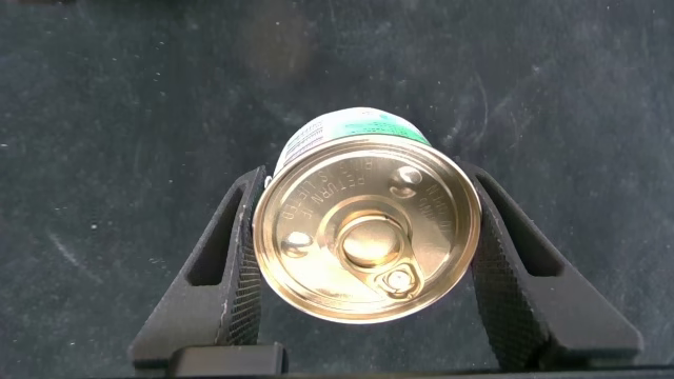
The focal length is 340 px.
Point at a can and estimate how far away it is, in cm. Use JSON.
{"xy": [369, 212], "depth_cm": 9.3}
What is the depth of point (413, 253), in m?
0.097
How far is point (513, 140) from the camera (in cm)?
17.0
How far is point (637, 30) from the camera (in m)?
0.190
